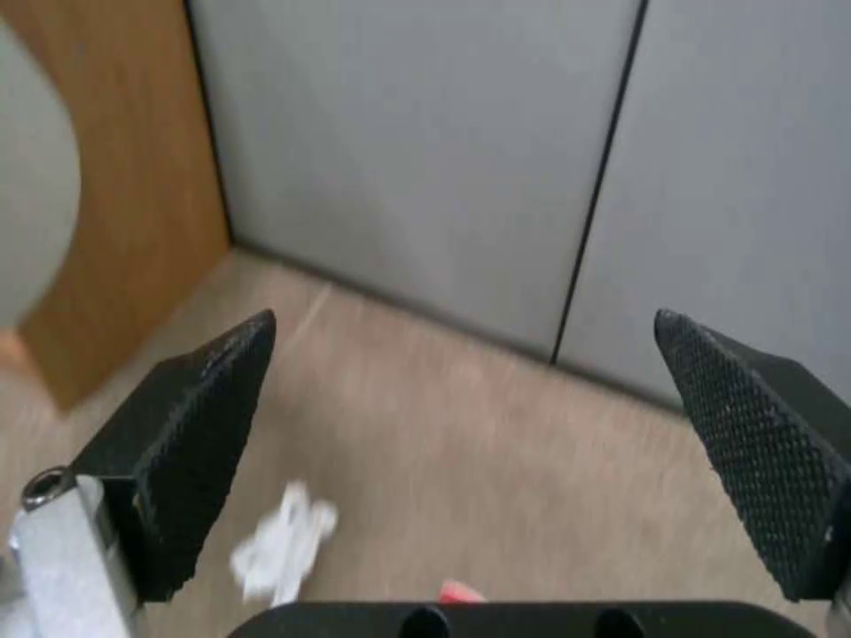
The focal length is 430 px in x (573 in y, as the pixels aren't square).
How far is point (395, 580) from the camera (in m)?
0.38
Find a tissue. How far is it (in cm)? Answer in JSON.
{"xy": [283, 535], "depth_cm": 40.0}
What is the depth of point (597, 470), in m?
0.47
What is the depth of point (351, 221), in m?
0.65
